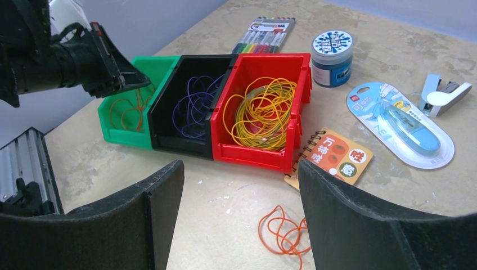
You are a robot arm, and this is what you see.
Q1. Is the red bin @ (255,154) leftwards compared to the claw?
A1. Nope.

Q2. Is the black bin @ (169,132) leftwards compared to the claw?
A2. Yep.

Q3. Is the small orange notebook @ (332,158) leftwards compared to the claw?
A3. Nope.

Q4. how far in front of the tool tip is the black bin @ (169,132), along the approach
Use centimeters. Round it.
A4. 20 centimeters.

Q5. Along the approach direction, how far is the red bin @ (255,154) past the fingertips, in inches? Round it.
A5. 5 inches.

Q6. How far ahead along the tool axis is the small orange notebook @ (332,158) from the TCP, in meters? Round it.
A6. 0.11 meters.

